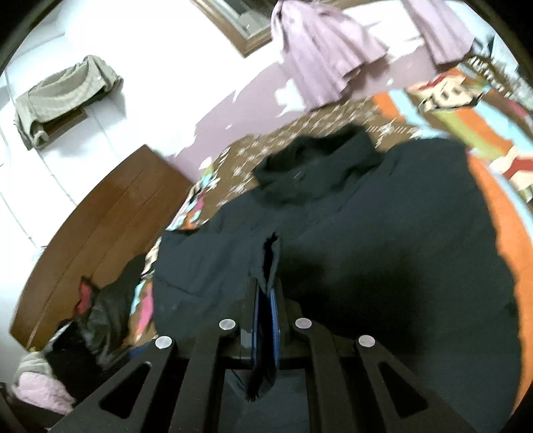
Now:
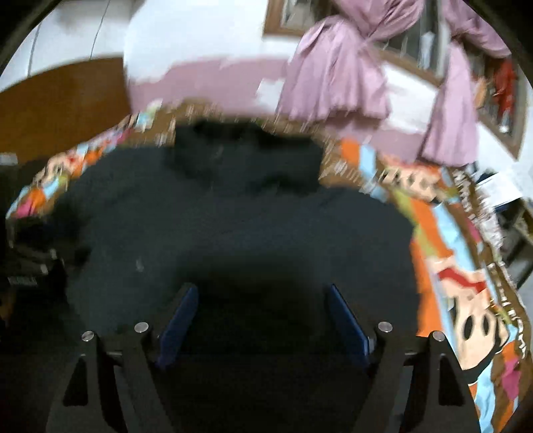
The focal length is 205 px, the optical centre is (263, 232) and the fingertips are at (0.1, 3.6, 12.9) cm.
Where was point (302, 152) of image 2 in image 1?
[353, 137]
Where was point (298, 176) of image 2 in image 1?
[362, 158]
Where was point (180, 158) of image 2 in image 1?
[271, 194]
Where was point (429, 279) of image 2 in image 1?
[499, 183]
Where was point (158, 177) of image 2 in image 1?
[260, 215]
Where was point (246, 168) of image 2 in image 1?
[324, 175]
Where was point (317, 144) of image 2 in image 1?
[359, 123]
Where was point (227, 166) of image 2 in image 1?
[310, 181]
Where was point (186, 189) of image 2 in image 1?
[286, 212]
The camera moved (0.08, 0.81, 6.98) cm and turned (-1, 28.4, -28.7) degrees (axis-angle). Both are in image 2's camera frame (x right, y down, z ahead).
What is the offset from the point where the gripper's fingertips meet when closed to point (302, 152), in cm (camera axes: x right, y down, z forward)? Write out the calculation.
Match in image 1: (353, 137)
Lens distortion: too large to triangulate
Depth ≈ 24.9 cm
Right of the camera ≈ 5.1 cm
Down from the camera ≈ -10.4 cm
From the fingertips = (right, down, depth) − fingertips = (5.1, -10.4, 24.9) − (0.1, 3.6, 12.9) = (5.0, -14.0, 12.0) cm
Between the fingers? no
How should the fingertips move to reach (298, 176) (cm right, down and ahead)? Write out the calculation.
Match in image 1: (362, 158)
Lens distortion: too large to triangulate
Depth ≈ 26.7 cm
Right of the camera ≈ 4.8 cm
Down from the camera ≈ -7.6 cm
From the fingertips = (right, down, depth) − fingertips = (4.8, -7.6, 26.7) − (0.1, 3.6, 12.9) = (4.7, -11.2, 13.8) cm
Between the fingers? no
